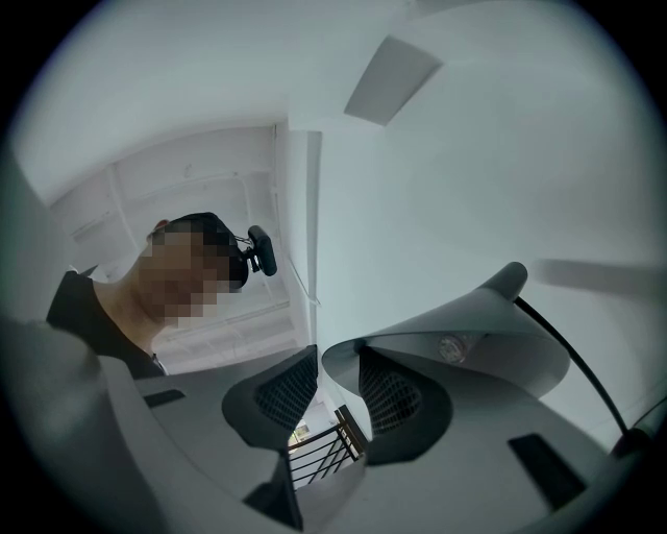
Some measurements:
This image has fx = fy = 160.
lens-to-surface at (x=262, y=193) distance = 1.50 m
lens-to-surface at (x=273, y=159) distance = 1.29 m
lens-to-surface at (x=338, y=224) distance = 0.71 m
